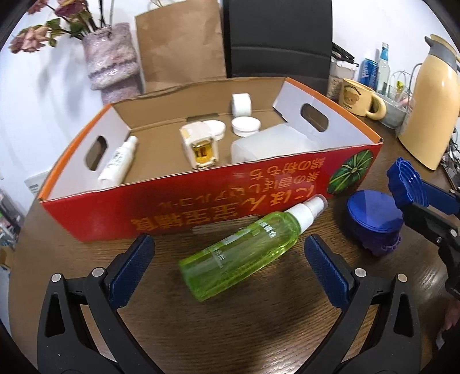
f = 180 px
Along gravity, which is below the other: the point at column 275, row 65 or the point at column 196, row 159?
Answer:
the point at column 196, row 159
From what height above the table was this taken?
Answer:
approx. 13.5 cm
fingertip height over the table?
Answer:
approx. 1.8 cm
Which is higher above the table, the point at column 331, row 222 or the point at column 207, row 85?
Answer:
the point at column 207, row 85
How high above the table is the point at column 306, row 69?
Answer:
approx. 8.1 cm
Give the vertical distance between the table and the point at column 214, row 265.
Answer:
approx. 3.1 cm
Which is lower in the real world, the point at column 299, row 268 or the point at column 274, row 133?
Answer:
the point at column 299, row 268
